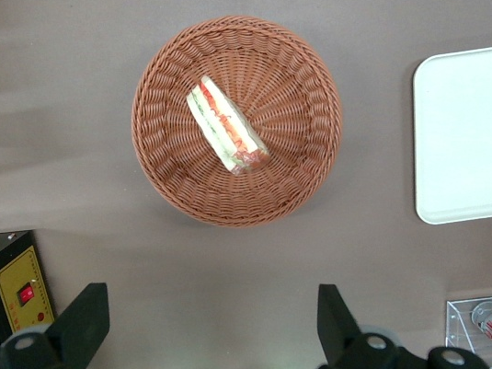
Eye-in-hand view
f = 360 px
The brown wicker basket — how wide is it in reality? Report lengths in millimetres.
About 286 millimeters, judging by the image.
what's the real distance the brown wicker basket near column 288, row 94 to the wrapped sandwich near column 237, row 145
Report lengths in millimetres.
Looks like 140 millimeters.
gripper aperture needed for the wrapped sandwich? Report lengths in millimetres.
The wrapped sandwich: about 54 millimeters.
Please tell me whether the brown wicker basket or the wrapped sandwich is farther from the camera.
The brown wicker basket sits farther back.
